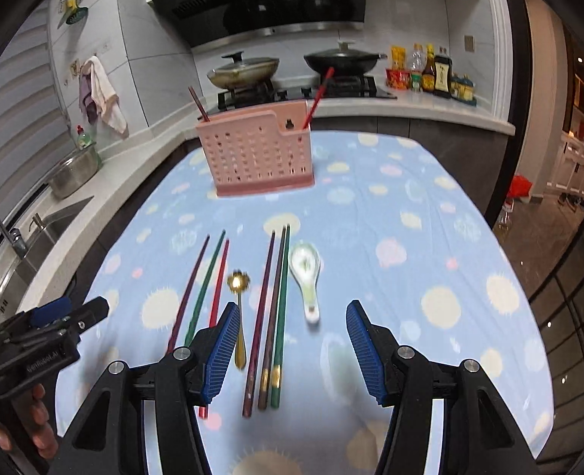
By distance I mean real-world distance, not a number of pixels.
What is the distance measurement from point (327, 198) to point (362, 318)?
0.985 feet

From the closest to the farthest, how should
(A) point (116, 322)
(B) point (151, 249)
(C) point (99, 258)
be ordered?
(A) point (116, 322) → (B) point (151, 249) → (C) point (99, 258)

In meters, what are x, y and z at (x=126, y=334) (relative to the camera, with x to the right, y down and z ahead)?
(-0.215, 0.122, 0.231)

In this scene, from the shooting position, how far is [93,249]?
0.37 m

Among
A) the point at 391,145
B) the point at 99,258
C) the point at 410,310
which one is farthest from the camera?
the point at 391,145

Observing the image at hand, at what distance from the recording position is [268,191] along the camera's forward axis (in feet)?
1.35

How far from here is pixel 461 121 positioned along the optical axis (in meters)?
0.61

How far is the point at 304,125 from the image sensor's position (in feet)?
1.21

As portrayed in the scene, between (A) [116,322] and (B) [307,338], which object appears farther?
(A) [116,322]

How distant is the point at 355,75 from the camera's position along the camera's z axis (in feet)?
2.60

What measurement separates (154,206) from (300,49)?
43.13 inches

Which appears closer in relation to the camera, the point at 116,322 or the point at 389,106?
the point at 116,322

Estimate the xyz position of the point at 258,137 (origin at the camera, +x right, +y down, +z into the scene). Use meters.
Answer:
(-0.053, -0.158, 0.346)

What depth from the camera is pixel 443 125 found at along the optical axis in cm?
64.8

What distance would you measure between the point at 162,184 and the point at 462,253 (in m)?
0.65

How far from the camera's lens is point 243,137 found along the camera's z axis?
0.35 meters

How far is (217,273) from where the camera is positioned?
292 millimetres

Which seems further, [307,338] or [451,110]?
[451,110]

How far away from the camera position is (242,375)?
19.4 centimetres

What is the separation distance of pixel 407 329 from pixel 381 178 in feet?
0.96

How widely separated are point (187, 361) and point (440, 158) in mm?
971

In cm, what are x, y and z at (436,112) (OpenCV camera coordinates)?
(49.0, -43.4, 61.3)

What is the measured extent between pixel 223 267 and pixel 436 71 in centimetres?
118.7
